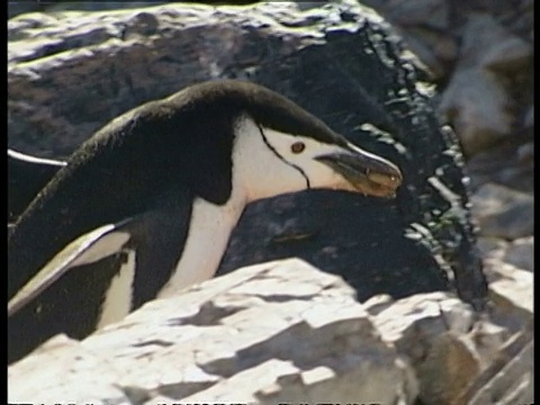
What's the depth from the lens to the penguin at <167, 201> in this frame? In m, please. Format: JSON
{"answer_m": 1.46}

